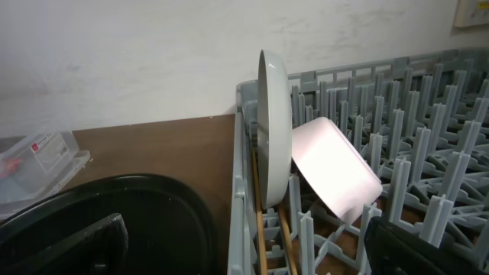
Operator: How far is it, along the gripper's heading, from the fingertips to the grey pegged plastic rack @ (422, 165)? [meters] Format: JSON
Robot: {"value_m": 0.185}
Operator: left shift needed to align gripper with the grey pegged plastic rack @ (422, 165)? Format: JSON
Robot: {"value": false}
